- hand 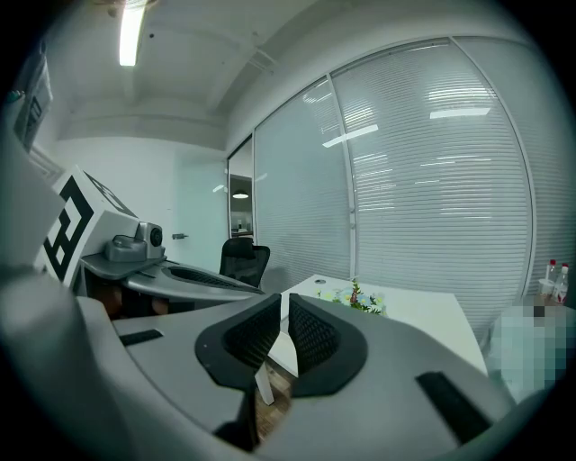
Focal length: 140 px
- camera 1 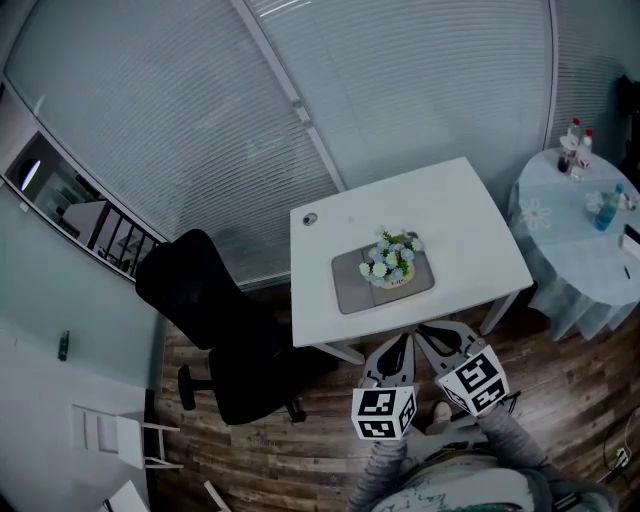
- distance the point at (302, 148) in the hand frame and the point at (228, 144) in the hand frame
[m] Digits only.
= 1.85
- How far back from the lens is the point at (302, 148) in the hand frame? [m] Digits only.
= 1.04
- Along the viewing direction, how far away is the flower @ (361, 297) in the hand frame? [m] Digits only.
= 0.27
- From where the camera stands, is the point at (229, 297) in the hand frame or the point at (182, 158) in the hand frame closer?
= point at (229, 297) in the hand frame
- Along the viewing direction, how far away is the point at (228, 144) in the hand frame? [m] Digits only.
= 2.13
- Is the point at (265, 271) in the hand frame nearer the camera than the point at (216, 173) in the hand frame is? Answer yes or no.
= Yes.
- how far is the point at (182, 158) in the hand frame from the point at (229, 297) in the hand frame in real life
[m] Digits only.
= 2.62
